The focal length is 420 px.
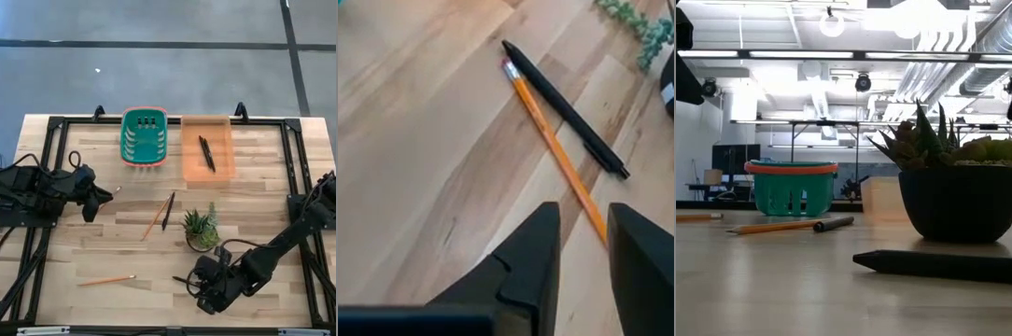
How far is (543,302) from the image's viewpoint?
70mm

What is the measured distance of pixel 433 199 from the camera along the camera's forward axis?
269mm

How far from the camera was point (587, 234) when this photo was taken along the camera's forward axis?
296 millimetres

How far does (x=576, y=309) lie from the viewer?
0.884ft

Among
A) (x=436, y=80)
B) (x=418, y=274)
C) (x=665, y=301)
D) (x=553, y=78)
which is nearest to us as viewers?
(x=665, y=301)

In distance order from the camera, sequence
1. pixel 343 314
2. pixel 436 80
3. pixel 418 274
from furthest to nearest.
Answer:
1. pixel 436 80
2. pixel 418 274
3. pixel 343 314

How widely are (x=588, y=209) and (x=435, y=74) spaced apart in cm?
14.7

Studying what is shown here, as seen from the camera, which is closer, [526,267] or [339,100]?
[526,267]

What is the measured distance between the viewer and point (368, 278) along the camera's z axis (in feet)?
0.777

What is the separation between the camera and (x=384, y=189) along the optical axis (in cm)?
26.1

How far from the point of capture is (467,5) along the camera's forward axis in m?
0.353

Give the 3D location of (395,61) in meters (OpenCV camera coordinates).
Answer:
(-0.076, -0.075, 0.303)

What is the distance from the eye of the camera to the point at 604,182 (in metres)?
0.321

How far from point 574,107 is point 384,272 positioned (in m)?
0.193

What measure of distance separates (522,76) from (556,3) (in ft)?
0.351

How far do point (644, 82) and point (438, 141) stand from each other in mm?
217

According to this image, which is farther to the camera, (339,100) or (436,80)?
(436,80)

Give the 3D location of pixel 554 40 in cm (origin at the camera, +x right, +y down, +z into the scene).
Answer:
(4.4, -11.4, 37.3)

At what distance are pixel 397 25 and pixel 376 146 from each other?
0.340 feet

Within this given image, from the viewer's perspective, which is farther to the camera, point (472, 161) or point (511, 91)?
point (511, 91)

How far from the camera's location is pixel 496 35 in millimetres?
349

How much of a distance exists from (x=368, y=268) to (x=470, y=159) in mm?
93

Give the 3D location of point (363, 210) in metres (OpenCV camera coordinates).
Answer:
(-0.080, 0.024, 0.252)
